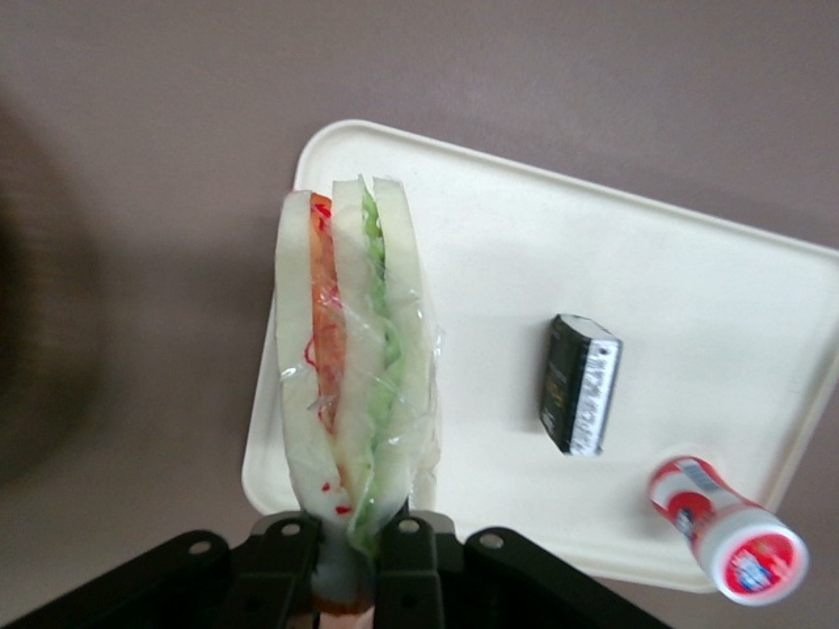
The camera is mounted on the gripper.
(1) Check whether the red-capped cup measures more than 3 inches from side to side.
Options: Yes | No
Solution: No
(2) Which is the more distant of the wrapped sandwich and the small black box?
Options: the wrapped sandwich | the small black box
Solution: the small black box
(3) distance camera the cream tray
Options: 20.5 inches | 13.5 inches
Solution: 13.5 inches
